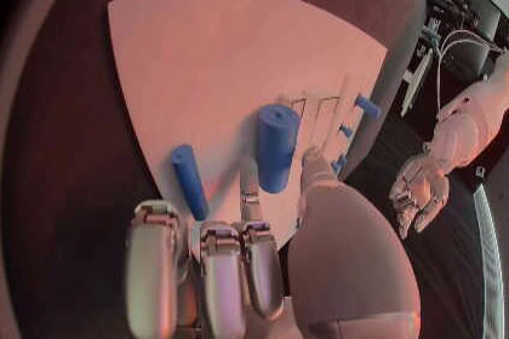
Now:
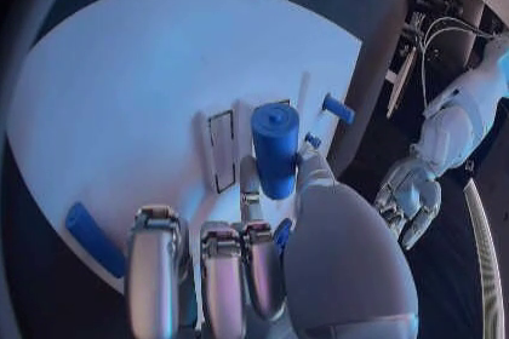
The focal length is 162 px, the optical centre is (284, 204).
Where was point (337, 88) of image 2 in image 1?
[365, 88]
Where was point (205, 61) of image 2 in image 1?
[292, 58]
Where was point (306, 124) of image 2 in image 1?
[341, 116]
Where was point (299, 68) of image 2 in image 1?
[344, 71]
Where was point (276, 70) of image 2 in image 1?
[330, 72]
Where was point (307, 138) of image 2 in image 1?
[341, 128]
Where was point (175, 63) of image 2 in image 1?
[274, 55]
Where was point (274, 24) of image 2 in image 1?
[333, 37]
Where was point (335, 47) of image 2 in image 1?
[367, 55]
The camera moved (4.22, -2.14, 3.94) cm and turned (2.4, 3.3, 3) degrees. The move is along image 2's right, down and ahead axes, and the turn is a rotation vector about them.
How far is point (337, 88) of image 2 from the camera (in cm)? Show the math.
Same point in image 1: (365, 88)
Lens distortion: too large to triangulate
Depth by eye ≈ 21.9 cm
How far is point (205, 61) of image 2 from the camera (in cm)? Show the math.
Same point in image 1: (292, 58)
Lens distortion: too large to triangulate
Depth by eye ≈ 7.6 cm
